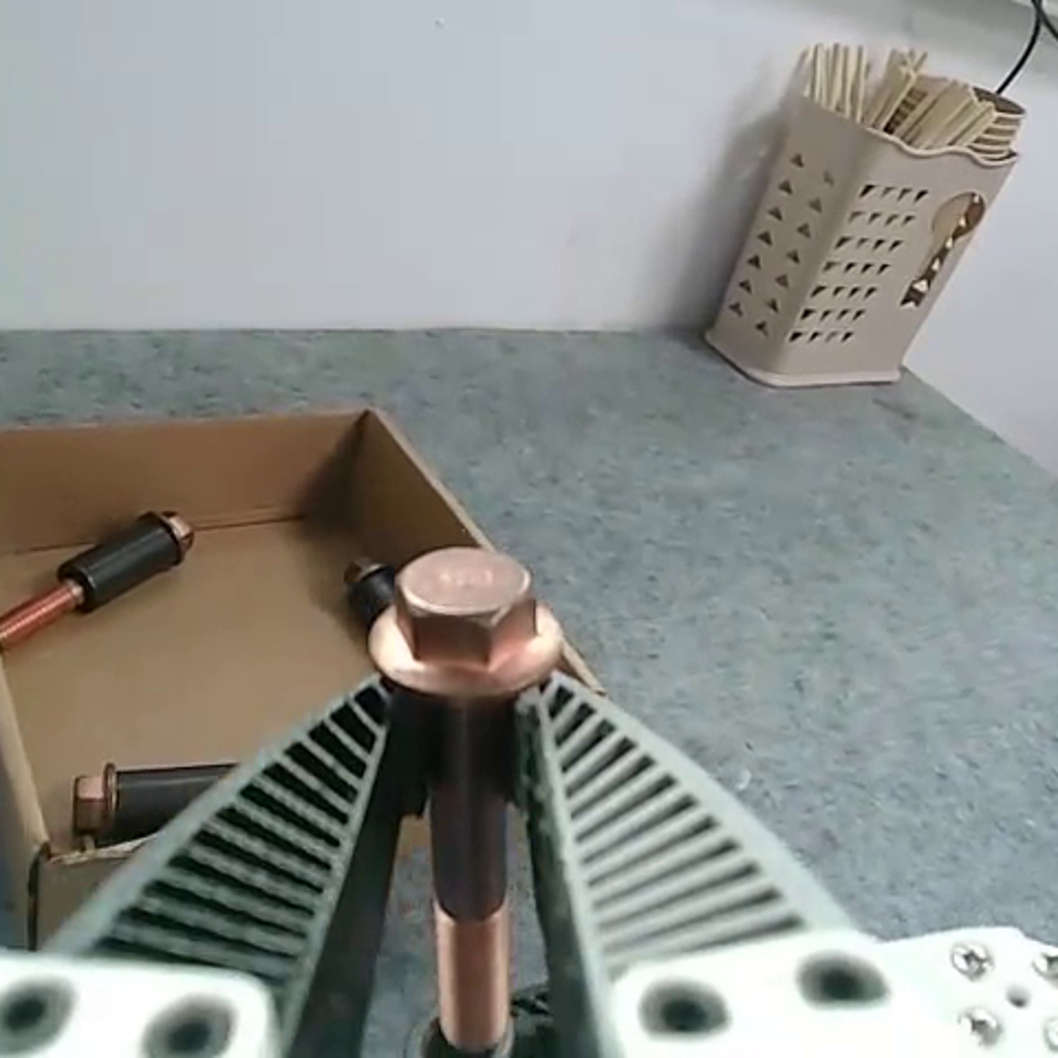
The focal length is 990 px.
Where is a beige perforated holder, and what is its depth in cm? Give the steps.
Location: (865, 221)
Edges: (810, 384), (899, 142)
Size in the image = sqrt((899 - 810)**2 + (384 - 142)**2) = 258 px
Actual size ~ 15.7 cm
Distance from the camera = focal length * actual size / size in the image = 990 * 15.7 / 258 = 60.2 cm
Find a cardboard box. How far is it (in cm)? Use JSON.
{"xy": [228, 649], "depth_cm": 32.3}
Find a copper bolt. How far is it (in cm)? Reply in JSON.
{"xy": [463, 638], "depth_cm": 10.6}
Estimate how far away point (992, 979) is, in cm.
13.1
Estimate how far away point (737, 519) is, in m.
0.489
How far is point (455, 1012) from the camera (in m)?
0.133
